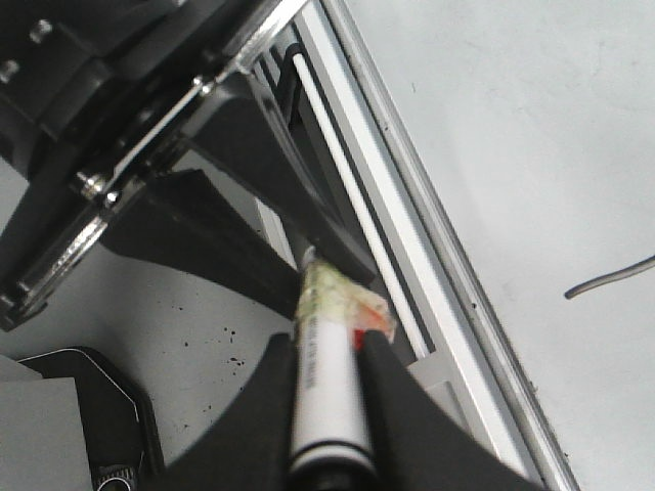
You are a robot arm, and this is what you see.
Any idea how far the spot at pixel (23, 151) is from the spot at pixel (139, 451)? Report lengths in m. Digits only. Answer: 0.864
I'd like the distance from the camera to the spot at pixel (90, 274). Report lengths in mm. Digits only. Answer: 1071
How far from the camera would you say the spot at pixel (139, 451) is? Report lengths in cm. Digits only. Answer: 86.3
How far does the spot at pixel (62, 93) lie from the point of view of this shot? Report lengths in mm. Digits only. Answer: 120
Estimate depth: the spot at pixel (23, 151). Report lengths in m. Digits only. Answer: 0.134
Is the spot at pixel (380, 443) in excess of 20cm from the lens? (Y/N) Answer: N
